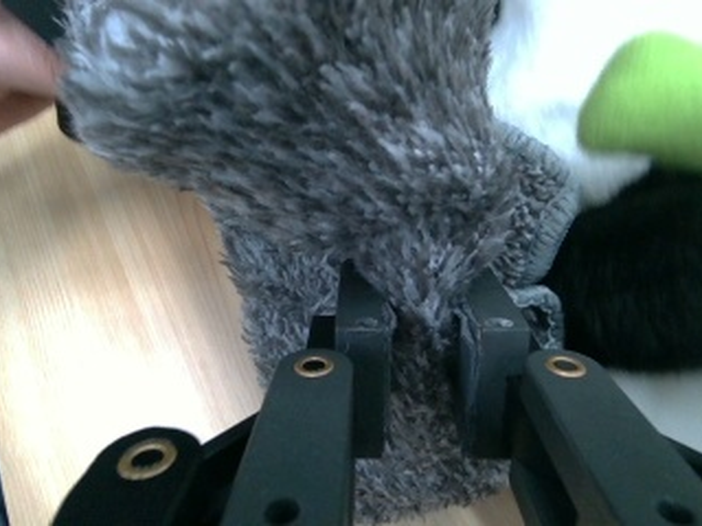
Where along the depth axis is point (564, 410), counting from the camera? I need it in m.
0.060 meters.
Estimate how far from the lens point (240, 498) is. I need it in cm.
4.9 centimeters.
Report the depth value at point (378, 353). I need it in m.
0.077 meters.
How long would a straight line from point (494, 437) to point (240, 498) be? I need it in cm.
4.6 centimeters.
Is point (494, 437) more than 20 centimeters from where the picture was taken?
Nope.
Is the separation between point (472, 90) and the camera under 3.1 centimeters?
Nope.
